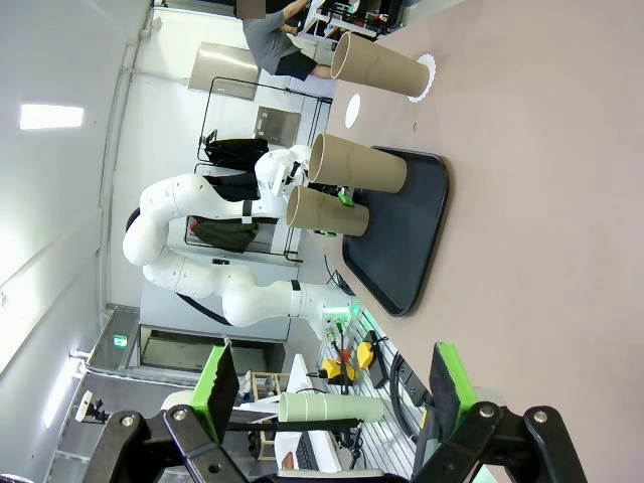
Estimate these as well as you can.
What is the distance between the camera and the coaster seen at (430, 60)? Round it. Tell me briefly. Somewhere near 2 ft.
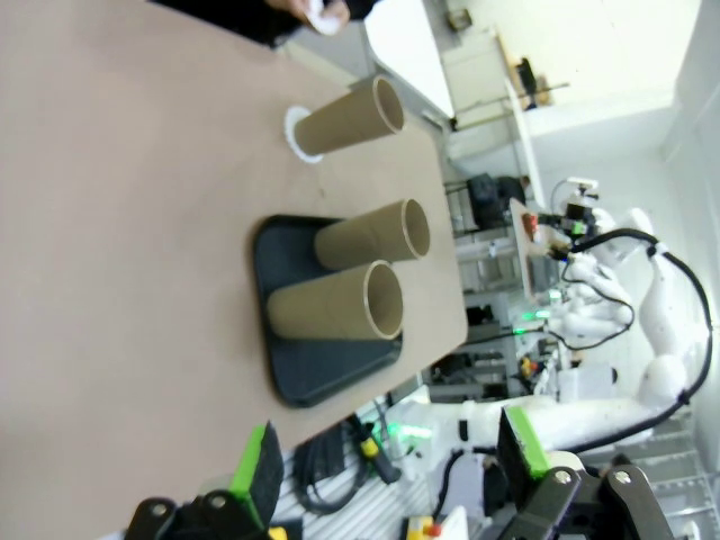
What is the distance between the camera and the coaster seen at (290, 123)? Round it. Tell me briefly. Somewhere near 2 ft.
